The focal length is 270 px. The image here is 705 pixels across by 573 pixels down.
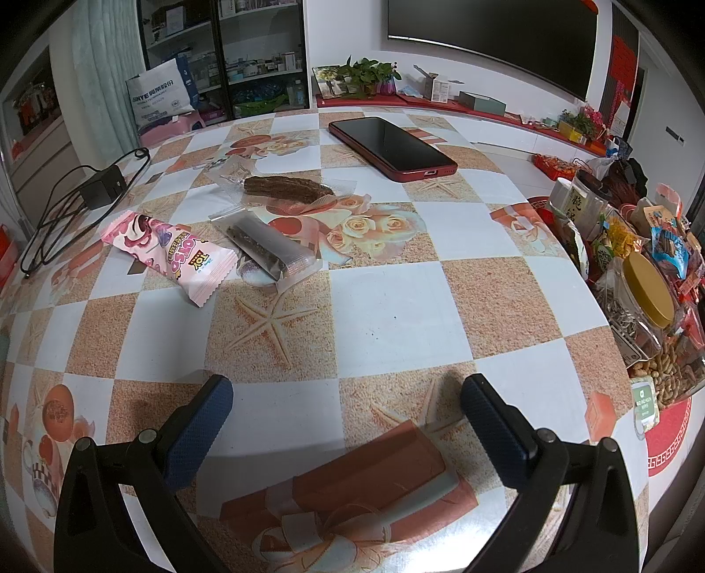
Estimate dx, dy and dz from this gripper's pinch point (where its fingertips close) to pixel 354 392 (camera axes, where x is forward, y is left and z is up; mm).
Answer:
(-18, -3, -5)

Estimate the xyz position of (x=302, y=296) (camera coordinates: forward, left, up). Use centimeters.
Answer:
(14.3, 2.4, 0.2)

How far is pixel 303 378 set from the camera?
0.12 m

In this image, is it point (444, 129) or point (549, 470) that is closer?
point (549, 470)

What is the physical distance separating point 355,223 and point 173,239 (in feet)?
0.40

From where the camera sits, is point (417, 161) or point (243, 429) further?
point (417, 161)

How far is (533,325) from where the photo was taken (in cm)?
13.1

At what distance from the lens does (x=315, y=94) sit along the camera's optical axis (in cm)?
124.0

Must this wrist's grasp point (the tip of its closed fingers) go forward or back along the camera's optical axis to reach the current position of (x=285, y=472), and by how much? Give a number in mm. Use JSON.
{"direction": "back", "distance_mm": 40}

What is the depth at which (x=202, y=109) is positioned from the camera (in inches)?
42.55

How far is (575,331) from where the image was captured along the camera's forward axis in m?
0.13

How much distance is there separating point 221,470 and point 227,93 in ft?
5.28

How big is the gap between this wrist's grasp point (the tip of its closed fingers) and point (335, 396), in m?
0.02

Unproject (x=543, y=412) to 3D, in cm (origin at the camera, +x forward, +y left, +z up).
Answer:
(10.0, -9.7, -5.6)

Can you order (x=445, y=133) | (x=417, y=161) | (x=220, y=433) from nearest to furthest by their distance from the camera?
1. (x=220, y=433)
2. (x=417, y=161)
3. (x=445, y=133)

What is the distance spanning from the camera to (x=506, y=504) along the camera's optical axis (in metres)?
0.08

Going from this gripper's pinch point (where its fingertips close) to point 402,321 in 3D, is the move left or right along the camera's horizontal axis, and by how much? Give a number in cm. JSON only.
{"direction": "right", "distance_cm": 2.8}

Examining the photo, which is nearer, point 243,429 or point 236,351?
point 243,429

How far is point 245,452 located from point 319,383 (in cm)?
4.5

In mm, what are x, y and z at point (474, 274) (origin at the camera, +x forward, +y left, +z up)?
(153, -78, 16)

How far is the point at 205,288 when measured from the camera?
5.61 inches

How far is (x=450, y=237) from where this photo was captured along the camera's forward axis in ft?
0.57

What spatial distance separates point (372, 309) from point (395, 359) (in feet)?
0.10

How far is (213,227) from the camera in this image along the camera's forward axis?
18.1 cm

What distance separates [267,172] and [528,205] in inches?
9.96

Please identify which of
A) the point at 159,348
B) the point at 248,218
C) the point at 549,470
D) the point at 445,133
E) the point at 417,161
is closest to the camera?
the point at 549,470
